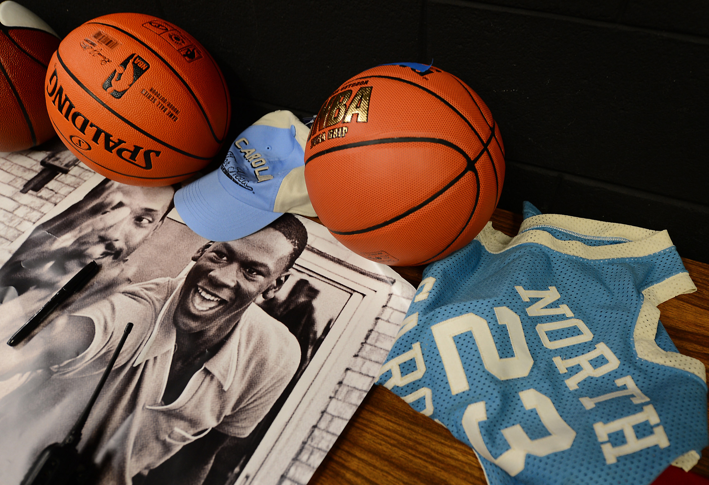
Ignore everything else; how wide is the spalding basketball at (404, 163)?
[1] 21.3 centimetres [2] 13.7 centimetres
[1] 21.3 centimetres
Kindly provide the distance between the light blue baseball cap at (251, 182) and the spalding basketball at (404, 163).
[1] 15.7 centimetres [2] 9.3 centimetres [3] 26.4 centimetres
[3] 26.4 centimetres
